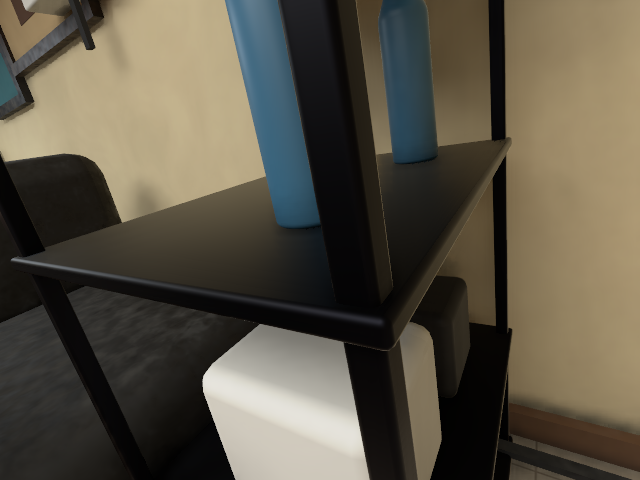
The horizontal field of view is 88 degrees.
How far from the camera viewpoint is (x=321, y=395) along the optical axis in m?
0.375

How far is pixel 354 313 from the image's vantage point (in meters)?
0.149

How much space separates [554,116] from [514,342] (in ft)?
1.844

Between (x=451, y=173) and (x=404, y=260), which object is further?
(x=451, y=173)

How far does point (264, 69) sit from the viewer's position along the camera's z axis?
9.84 inches

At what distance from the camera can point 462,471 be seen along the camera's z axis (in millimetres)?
492

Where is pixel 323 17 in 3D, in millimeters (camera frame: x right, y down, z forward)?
(1, -77, 115)

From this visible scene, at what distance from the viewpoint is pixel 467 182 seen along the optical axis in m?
0.347

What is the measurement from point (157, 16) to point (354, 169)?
135.5 cm

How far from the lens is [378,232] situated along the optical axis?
0.483ft

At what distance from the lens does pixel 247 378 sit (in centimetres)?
42.7

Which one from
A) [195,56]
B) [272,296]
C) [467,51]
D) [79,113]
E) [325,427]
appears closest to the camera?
[272,296]

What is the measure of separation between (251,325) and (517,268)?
0.664m

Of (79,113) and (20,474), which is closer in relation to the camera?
(20,474)

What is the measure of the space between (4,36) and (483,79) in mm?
2249

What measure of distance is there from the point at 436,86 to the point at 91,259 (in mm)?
752

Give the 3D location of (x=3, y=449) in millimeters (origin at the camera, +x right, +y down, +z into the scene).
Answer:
(-496, 328, 522)

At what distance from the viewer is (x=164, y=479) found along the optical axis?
1.869ft

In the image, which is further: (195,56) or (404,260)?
(195,56)

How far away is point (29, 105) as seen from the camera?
6.070ft

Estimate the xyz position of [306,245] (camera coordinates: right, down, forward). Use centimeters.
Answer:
(-1.0, 0.4, 25.0)

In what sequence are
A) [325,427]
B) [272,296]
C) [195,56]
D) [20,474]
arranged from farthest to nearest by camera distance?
[195,56] > [20,474] > [325,427] > [272,296]

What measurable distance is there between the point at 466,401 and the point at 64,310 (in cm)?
65.6
